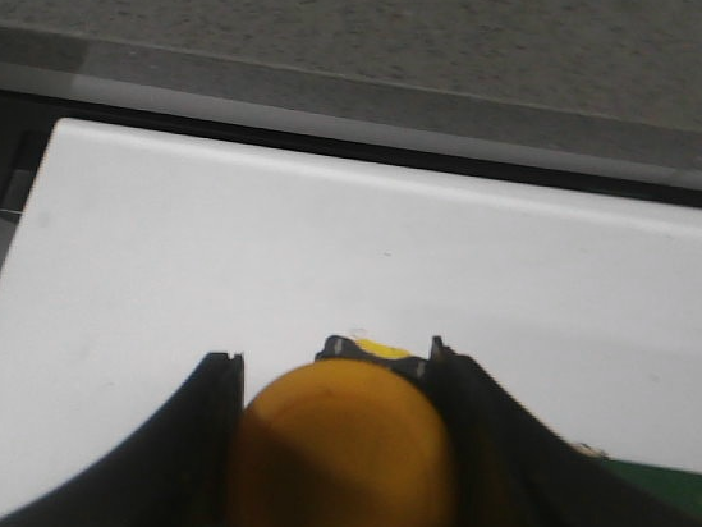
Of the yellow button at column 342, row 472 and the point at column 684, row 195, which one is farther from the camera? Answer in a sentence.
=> Measured from the camera, the farther of the point at column 684, row 195 and the yellow button at column 342, row 472 is the point at column 684, row 195.
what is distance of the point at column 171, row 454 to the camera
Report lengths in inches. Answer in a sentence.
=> The point at column 171, row 454 has a depth from the camera of 3.0 in.
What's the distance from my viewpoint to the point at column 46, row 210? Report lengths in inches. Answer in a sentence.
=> The picture puts the point at column 46, row 210 at a depth of 16.0 in.
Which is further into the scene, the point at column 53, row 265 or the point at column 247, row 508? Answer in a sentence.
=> Comparing the point at column 53, row 265 with the point at column 247, row 508, the object at greater depth is the point at column 53, row 265.
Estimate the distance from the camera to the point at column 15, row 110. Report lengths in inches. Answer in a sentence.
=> Looking through the camera, the point at column 15, row 110 is about 17.2 in away.
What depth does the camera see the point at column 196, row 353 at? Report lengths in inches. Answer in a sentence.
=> Relative to the camera, the point at column 196, row 353 sits at a depth of 15.0 in.
